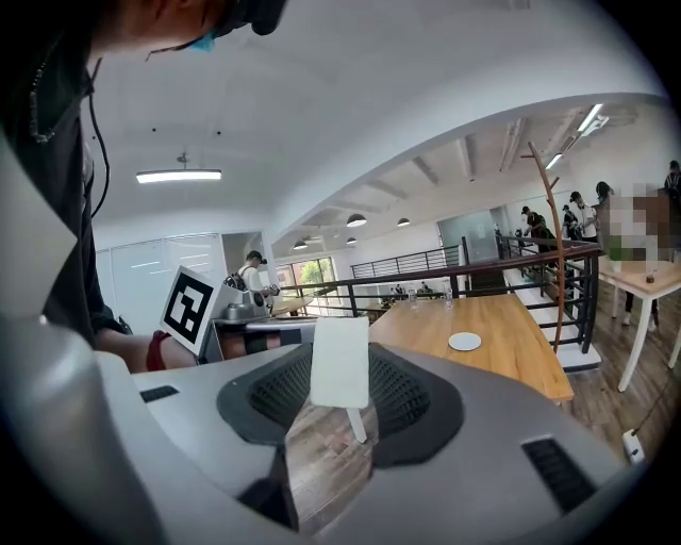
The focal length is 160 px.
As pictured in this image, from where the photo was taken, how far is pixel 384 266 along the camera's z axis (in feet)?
22.95

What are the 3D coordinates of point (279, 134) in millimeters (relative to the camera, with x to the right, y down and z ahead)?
(-1024, -2133, 2060)

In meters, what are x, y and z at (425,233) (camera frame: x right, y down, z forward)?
(3.177, -1.288, 5.756)

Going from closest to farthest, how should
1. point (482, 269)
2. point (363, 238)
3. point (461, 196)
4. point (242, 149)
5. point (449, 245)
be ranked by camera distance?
1. point (482, 269)
2. point (242, 149)
3. point (461, 196)
4. point (449, 245)
5. point (363, 238)

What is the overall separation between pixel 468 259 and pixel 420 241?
6.192 feet

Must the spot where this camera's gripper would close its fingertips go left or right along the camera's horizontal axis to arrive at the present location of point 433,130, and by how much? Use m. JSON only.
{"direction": "right", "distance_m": 0.749}

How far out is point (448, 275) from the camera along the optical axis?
1.21 meters

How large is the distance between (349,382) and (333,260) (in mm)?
7419

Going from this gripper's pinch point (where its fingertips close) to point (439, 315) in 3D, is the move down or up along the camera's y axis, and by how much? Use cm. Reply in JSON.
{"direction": "down", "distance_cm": 26.2}

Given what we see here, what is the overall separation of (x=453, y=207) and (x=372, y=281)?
17.914ft

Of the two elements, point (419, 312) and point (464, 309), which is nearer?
point (464, 309)

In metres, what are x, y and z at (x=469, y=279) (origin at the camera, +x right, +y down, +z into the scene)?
(3.852, 0.380, 4.138)

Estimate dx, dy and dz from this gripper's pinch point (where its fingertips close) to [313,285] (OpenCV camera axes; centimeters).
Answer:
(-47.6, 25.6, 248.4)

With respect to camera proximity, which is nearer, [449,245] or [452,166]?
[452,166]

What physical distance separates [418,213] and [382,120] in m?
5.18

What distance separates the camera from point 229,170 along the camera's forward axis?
2444 millimetres

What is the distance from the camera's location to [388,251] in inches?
268.66

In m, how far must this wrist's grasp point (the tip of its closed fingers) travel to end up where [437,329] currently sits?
0.90

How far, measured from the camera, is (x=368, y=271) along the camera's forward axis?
758.0 cm

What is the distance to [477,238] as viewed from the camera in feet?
16.20

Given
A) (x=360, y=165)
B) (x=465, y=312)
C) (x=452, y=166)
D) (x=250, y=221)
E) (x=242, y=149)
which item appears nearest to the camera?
(x=465, y=312)

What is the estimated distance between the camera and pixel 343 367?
0.328 feet

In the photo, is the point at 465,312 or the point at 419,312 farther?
the point at 419,312

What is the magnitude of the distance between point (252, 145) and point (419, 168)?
4188 millimetres

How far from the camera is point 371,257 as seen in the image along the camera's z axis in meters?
7.42

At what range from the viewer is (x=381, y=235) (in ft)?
23.26

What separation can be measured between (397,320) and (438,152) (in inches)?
180.18
